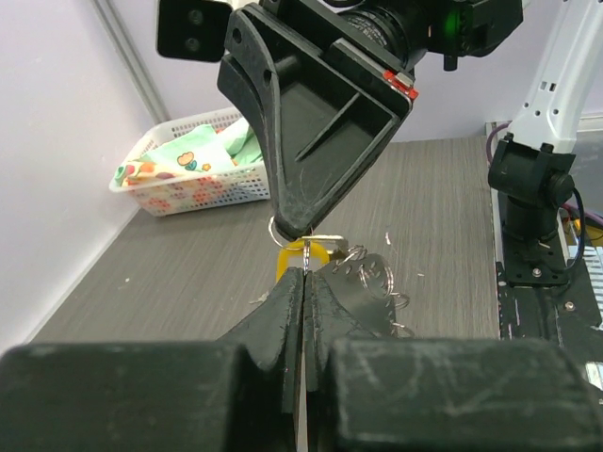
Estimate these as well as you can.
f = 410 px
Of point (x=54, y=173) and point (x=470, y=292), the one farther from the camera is point (x=54, y=173).
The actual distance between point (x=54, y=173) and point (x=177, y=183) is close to 23 centimetres.
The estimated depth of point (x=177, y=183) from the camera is 75 centimetres.
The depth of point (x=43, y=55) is 74 centimetres.
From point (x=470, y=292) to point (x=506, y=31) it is 33 centimetres.
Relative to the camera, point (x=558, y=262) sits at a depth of 51 centimetres.
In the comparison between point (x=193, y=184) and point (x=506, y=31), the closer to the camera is point (x=506, y=31).
